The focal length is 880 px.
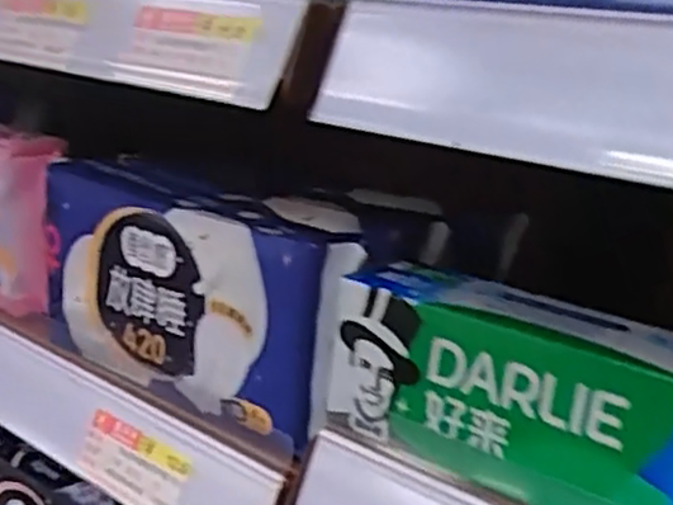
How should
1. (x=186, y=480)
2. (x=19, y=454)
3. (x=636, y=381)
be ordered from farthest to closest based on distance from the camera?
(x=19, y=454) → (x=186, y=480) → (x=636, y=381)

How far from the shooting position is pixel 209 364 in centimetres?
37.5

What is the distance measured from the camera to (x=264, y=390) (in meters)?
0.355

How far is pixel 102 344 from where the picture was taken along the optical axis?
42.6 cm

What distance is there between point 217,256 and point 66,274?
105 millimetres

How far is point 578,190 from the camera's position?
1.296ft

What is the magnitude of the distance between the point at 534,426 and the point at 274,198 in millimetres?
187

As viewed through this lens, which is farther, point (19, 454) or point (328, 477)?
point (19, 454)

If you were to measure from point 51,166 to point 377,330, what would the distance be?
21.4cm

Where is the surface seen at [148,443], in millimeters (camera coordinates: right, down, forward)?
(-83, 85, 387)

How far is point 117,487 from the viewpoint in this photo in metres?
0.389

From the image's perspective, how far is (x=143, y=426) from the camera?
0.394 meters

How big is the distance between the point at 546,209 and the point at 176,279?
0.175m

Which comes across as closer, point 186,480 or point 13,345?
point 186,480

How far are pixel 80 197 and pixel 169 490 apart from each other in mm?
146

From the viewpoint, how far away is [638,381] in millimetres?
260

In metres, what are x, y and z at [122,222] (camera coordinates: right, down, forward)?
(-0.097, -0.014, 0.397)

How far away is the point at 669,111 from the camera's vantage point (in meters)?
0.212

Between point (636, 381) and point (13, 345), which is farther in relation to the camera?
point (13, 345)

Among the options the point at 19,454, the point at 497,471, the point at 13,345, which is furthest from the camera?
the point at 19,454

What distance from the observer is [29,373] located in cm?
44.2

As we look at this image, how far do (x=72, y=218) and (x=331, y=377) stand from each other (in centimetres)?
16.5

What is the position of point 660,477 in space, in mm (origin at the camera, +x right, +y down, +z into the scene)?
(94, 65, 257)
